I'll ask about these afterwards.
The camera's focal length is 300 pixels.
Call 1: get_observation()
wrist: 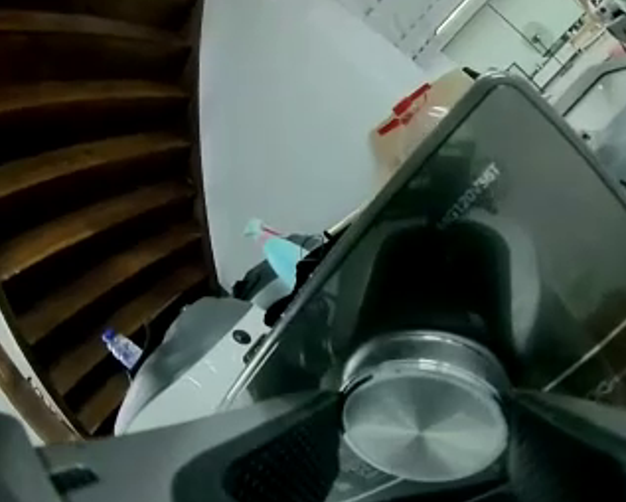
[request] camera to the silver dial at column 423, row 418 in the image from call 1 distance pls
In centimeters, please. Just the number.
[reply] 8.5
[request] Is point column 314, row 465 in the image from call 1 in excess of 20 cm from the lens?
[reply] No.
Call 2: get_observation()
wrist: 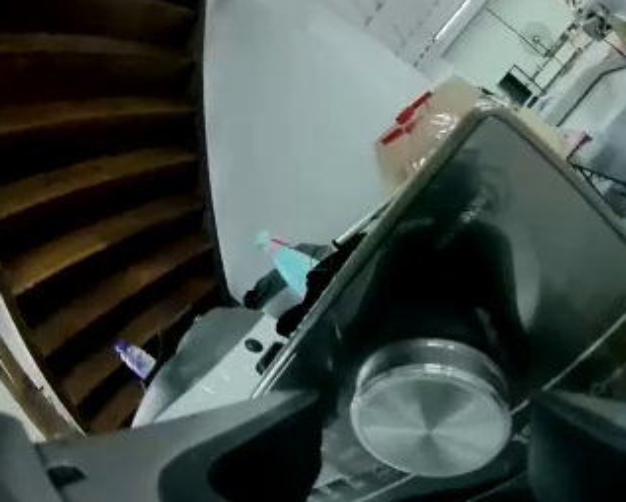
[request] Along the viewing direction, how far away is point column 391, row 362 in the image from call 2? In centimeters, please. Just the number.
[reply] 10.5
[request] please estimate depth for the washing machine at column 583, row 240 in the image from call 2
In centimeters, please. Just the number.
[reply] 7.1
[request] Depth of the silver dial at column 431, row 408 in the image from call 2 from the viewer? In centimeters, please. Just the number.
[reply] 9.5
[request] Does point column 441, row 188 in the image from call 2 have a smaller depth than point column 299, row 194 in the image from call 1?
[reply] Yes.
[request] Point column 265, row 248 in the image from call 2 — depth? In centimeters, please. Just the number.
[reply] 66.4
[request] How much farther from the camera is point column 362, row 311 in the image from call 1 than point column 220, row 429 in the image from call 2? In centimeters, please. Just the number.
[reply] 4.4
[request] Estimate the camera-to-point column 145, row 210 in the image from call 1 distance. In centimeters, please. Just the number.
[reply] 157.5
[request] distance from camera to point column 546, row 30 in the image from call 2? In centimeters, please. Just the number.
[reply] 378.8
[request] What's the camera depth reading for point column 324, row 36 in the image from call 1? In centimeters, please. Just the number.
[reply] 139.1
